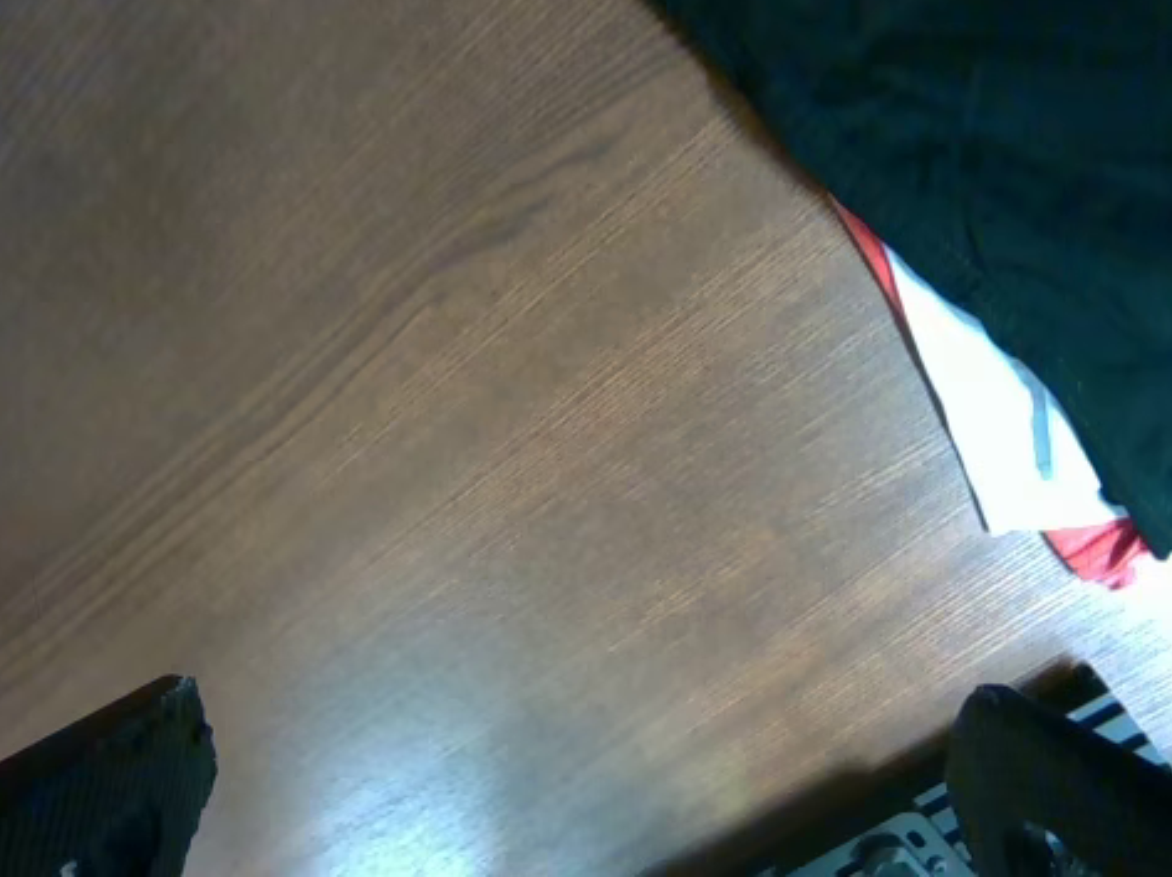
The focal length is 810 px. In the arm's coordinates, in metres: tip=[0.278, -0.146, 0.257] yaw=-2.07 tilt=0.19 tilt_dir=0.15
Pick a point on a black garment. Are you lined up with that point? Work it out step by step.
Black garment: at (1096, 144)
Going straight down, the gripper lands at: (654, 340)
Offset right in the picture ~ 0.159 m
Offset up in the picture ~ 0.081 m
Picture right, in the arm's axes = (cos(yaw), sin(yaw)) = (cos(-2.07), sin(-2.07)) = (-0.479, -0.878)
Picture up, in the arm's axes = (-sin(yaw), cos(yaw)) = (0.878, -0.479)
Move = offset right * picture right + offset up * picture up = 0.159 * (-0.479, -0.878) + 0.081 * (0.878, -0.479) = (-0.005, -0.178) m
Goal = tip + move = (0.278, -0.146) + (-0.005, -0.178) = (0.273, -0.324) m
Distance to move = sqrt((-0.005)**2 + (-0.178)**2) = 0.178 m
Lined up (within 0.02 m)? 0.178 >= 0.02, so no
